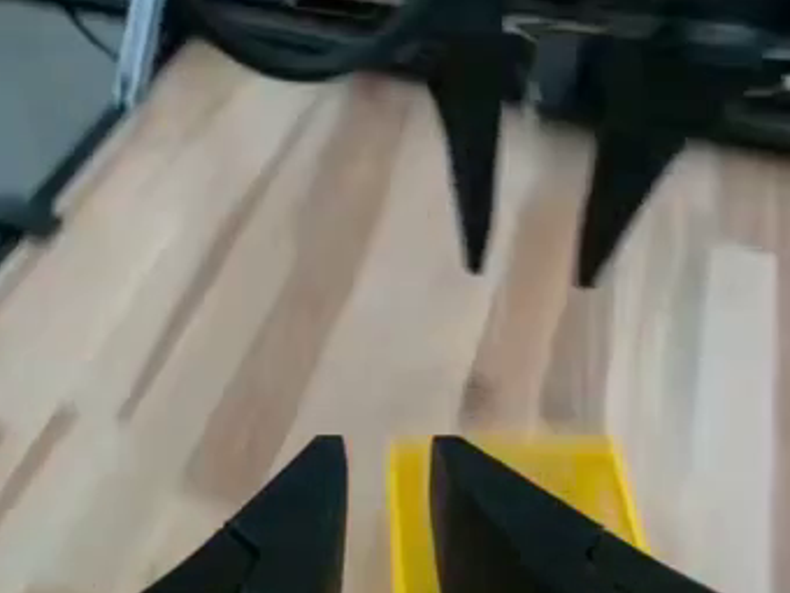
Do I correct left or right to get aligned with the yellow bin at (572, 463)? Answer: Right.
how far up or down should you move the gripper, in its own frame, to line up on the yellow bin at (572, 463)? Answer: Down by 155mm.
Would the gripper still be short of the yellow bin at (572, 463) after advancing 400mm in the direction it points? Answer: No.
